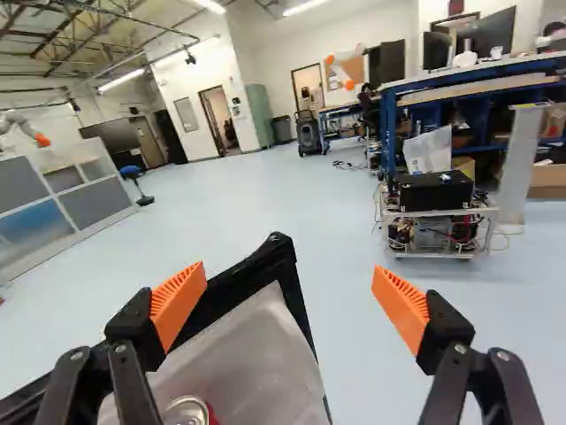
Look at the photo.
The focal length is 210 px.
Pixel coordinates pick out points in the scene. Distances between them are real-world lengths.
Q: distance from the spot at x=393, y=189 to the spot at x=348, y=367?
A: 93.0 cm
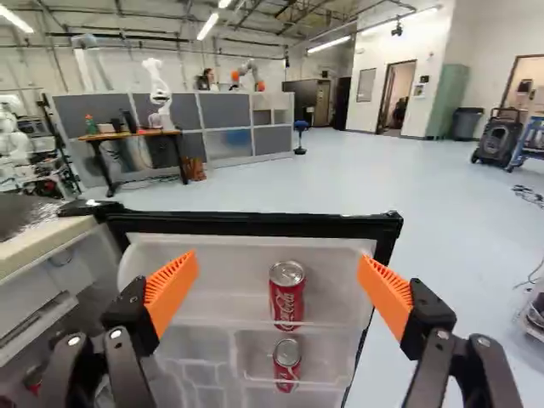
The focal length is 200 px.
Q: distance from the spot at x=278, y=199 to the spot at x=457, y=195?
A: 212.0 cm
